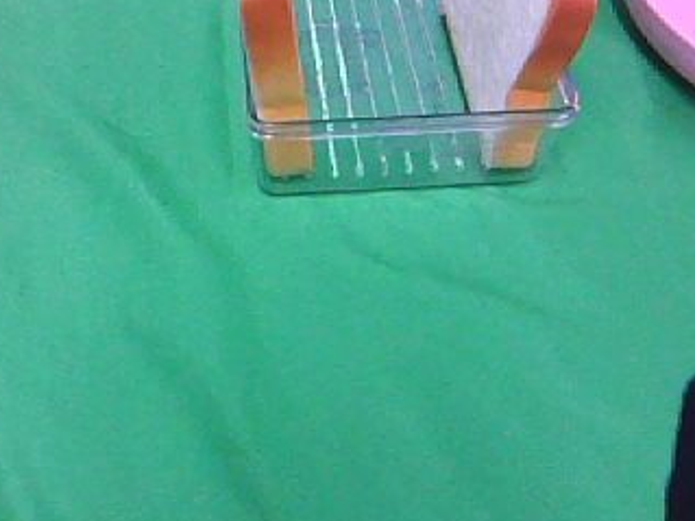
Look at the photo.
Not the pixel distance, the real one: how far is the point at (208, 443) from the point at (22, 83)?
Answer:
20 cm
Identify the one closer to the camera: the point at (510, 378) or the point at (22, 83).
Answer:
the point at (510, 378)
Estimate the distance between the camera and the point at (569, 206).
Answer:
47 cm
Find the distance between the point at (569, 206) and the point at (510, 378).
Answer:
9 cm
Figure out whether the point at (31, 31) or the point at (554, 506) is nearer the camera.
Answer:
the point at (554, 506)
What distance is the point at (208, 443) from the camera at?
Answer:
39 cm
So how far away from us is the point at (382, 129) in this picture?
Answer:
43 cm
